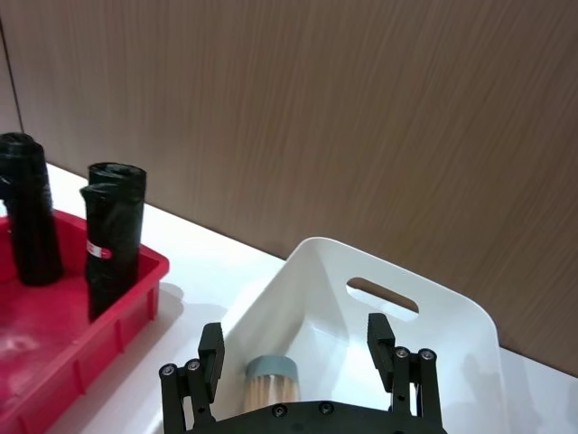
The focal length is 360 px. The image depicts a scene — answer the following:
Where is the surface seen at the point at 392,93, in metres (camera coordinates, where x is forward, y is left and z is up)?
(0.374, -0.111, 0.131)

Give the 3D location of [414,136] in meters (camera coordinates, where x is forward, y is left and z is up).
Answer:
(0.386, -0.139, 0.088)

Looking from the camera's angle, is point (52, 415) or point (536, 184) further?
point (536, 184)

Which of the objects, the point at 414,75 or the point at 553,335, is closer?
the point at 414,75

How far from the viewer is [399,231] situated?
1.453ft

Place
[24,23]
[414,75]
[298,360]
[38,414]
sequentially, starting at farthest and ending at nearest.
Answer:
[24,23] > [298,360] > [414,75] > [38,414]

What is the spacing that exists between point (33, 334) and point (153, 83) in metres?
0.321

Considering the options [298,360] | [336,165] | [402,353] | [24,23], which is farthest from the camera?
[24,23]

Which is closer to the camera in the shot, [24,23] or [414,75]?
[414,75]

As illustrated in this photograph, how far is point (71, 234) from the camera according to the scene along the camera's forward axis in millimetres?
387

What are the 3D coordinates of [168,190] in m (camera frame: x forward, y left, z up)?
(0.538, 0.180, 0.041)

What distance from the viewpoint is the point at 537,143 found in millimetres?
350

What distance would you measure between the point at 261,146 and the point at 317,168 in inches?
3.04

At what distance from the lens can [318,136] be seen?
1.384ft

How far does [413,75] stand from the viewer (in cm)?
35.9

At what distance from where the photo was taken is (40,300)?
369 millimetres

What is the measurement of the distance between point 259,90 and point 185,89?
0.337ft

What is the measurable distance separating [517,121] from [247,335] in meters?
0.327

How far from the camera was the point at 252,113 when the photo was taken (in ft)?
1.431

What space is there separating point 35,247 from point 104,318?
5.32 inches

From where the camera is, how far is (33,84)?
52.9 cm

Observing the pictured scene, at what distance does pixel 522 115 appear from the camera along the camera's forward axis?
344mm

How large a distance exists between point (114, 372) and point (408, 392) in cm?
30.2
